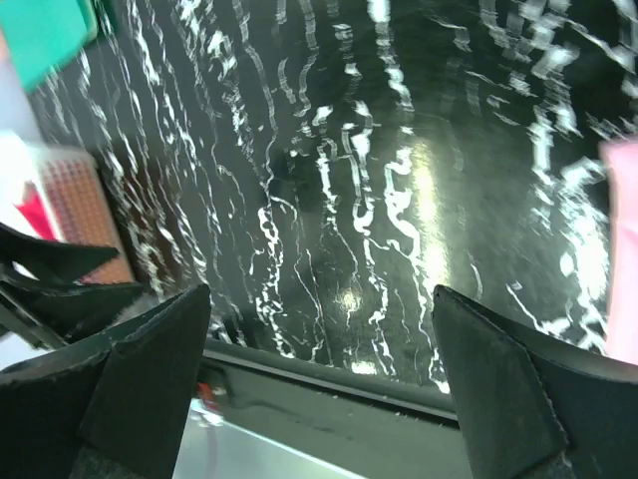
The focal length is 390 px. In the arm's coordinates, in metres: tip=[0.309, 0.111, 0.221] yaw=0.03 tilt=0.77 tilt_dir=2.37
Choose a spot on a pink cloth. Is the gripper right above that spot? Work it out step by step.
Pink cloth: at (621, 155)
Spot straight below the gripper: (467, 193)
Offset right in the image ≈ 0.092 m
Offset up in the image ≈ 0.040 m
Image right, in the arm's axes = (cos(yaw), sin(yaw)) = (cos(0.03), sin(0.03)) = (1.000, 0.030)
Image up, in the arm's axes = (-sin(yaw), cos(yaw)) = (-0.030, 1.000)
Move = offset right × image right + offset up × image up = 0.092 × (1.000, 0.030) + 0.040 × (-0.030, 1.000) = (0.091, 0.043) m
Goal = tip + move = (0.309, 0.111) + (0.091, 0.043) = (0.400, 0.154) m
Distance to move = √(0.091² + 0.043²) = 0.101 m
Lined up (within 0.02 m)? 0.101 ≥ 0.02, so no
